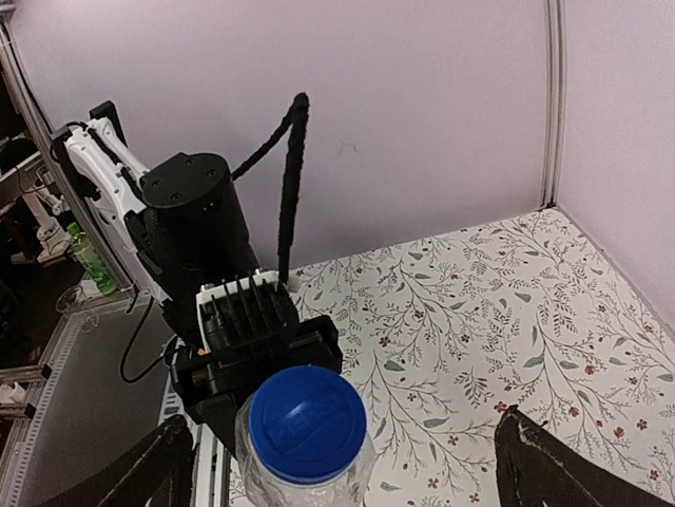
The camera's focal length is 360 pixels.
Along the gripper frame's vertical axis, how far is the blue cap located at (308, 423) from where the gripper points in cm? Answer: 1.6 cm up
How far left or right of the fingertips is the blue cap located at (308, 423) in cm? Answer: 0.9 cm to the left
